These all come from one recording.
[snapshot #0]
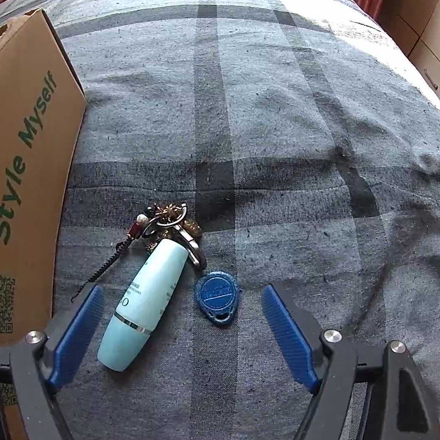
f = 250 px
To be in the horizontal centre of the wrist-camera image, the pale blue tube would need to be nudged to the right.
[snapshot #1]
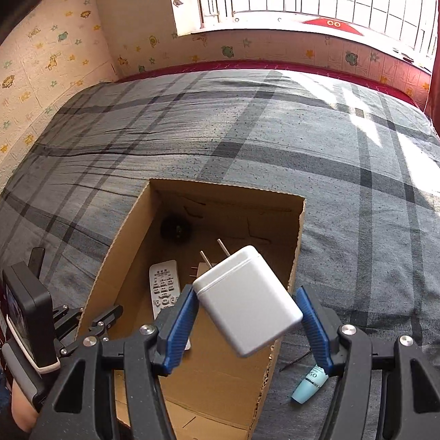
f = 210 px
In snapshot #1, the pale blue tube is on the right.
